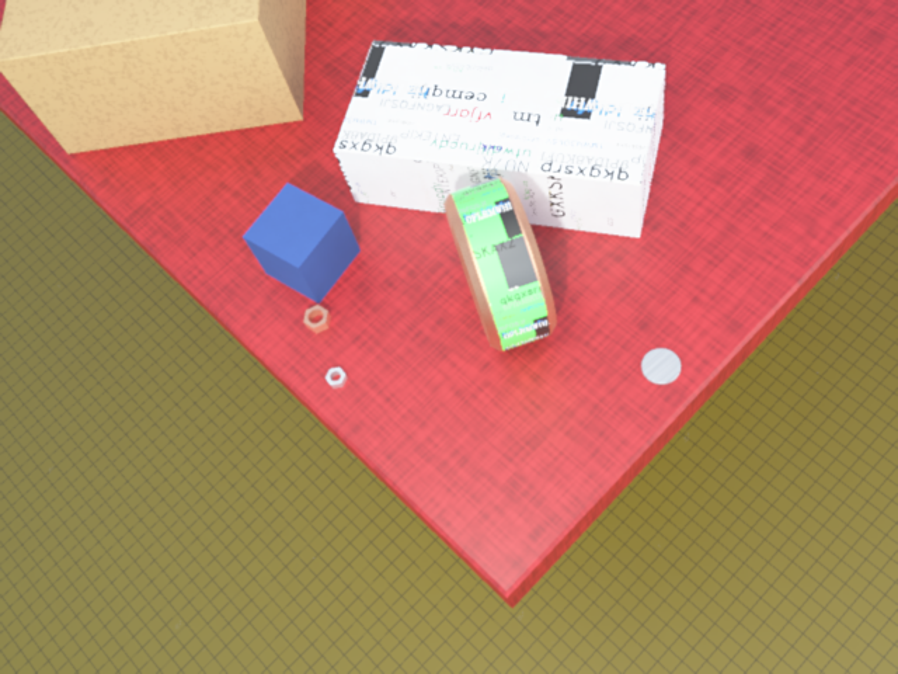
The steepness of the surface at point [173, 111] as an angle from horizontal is 90 degrees.
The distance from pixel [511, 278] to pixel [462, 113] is 125 mm.
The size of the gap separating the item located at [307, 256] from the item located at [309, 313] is 5 mm.
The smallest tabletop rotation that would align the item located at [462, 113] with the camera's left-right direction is 14 degrees.
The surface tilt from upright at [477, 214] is 83 degrees.
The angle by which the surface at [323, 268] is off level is 90 degrees.
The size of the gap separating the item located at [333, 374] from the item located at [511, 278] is 79 mm.
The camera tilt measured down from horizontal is 62 degrees.
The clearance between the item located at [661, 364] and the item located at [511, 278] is 50 mm.
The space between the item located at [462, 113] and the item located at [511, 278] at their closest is 9 mm.
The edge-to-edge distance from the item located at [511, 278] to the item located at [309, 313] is 79 mm.
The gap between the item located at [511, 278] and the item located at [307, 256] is 59 mm.
